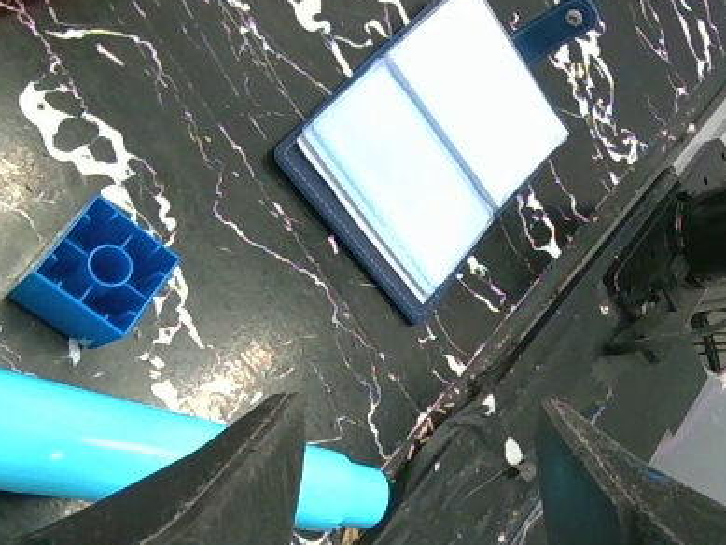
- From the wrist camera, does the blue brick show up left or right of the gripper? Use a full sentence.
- In this image, the blue brick sits on the gripper's left.
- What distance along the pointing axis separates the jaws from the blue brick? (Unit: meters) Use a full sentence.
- Looking down the gripper's axis, the fingertips are behind the blue brick by 0.068 meters.
